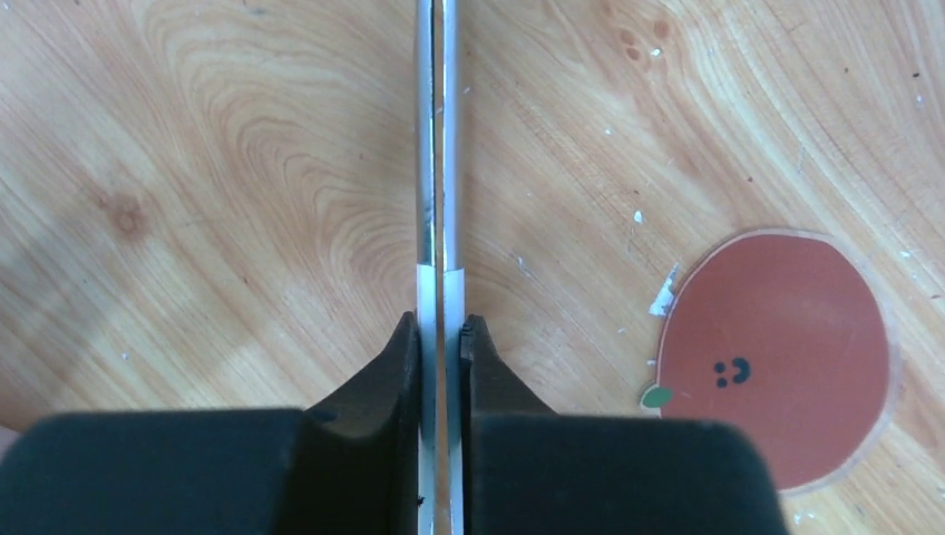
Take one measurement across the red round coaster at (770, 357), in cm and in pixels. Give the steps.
Real size: about 8.5 cm
Edges: (680, 287), (892, 415)
Apparent size = sqrt((892 - 680)^2 + (415 - 287)^2) = 248 px
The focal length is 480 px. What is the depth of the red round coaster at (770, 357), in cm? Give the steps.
Distance = focal length * real size / apparent size = 480 * 8.5 / 248 = 16.5 cm
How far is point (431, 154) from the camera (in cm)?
15.0
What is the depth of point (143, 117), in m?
0.147
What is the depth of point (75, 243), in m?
0.150
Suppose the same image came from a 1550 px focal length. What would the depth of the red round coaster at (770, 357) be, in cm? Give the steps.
Distance = focal length * real size / apparent size = 1550 * 8.5 / 248 = 53.1 cm
